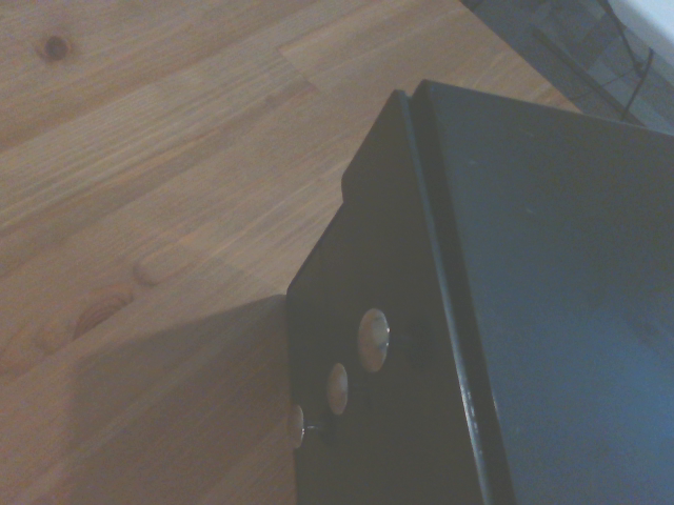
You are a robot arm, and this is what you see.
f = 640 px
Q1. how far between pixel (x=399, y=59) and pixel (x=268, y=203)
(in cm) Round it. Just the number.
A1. 18

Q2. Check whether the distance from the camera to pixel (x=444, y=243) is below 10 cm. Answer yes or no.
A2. no

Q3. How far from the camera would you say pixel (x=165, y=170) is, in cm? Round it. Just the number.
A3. 36

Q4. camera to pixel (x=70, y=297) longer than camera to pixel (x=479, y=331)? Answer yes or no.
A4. yes

